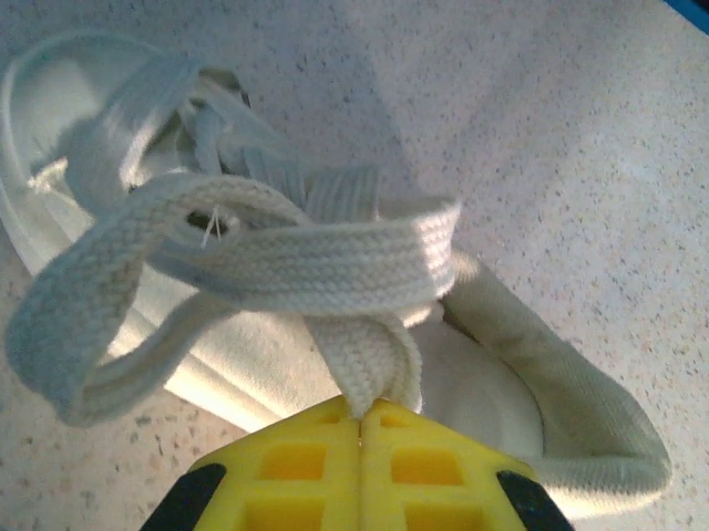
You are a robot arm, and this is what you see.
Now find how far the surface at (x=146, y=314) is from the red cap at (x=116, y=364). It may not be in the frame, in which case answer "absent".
absent
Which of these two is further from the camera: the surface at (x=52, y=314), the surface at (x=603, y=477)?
The surface at (x=603, y=477)
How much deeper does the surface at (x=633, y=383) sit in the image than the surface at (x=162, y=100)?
Approx. 9.5 cm
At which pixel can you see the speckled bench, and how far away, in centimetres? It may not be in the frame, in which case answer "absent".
(x=576, y=133), 30.4 cm
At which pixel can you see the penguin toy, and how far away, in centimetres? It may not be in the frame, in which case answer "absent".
absent
